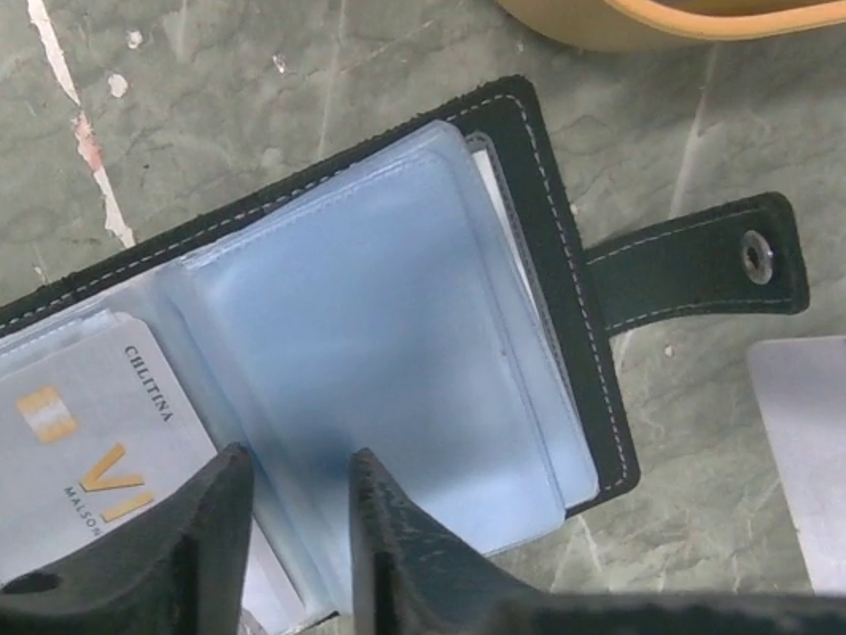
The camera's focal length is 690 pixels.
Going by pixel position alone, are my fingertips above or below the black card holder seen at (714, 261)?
below
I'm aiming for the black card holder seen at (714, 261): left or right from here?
right
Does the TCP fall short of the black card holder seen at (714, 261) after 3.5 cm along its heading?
no
